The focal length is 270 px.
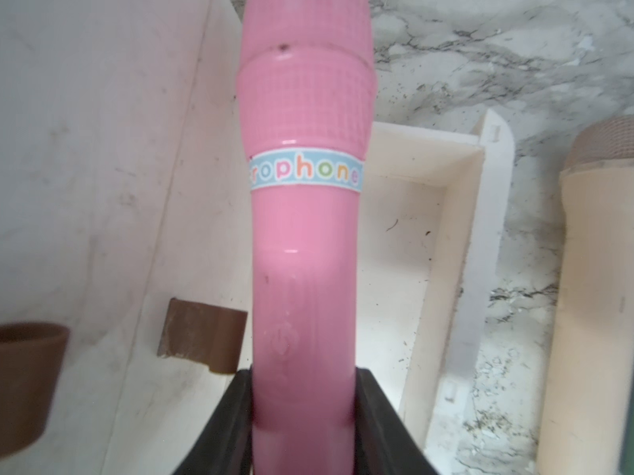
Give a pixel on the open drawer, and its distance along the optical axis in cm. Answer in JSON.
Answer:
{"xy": [462, 177], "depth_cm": 17.9}

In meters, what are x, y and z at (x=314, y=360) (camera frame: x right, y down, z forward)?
(-0.001, 0.031, 0.072)

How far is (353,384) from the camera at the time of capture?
8.1cm

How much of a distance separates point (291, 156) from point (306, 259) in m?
0.03

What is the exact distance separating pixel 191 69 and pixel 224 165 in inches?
1.43

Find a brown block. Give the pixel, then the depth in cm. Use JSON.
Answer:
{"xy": [203, 333], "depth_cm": 10.1}

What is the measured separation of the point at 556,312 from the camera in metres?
0.20

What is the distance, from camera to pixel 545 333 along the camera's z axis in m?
0.20

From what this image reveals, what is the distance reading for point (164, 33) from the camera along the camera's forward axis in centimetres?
7.7

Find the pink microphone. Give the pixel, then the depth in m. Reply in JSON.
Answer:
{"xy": [303, 227], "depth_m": 0.070}

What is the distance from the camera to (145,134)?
2.95 inches

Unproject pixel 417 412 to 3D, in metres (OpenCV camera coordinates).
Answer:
(0.057, 0.095, 0.159)

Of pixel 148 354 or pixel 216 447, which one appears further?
pixel 148 354

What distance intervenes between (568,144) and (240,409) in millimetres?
267

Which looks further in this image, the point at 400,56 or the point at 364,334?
the point at 400,56

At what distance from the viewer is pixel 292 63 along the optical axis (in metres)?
0.07

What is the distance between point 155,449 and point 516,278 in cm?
23.6

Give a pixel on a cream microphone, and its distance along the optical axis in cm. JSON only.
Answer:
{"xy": [605, 268], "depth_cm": 16.5}

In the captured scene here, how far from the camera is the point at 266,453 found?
0.08 m

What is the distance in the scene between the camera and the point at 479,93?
0.731ft
